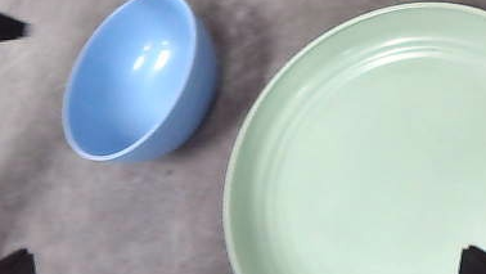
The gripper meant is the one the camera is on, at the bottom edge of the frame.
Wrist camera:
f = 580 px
- The blue bowl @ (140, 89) — how far ahead of the fingertips along the approach axis, in m?
- 0.359m
- Sideways adjustment for the blue bowl, in m?
- Left: 0.089m
- I need to center on the green plate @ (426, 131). Shift left or right?
- Right
- How far forward, along the gripper's axis, is the green plate from the tips of the jaws, in m?
- 0.193m
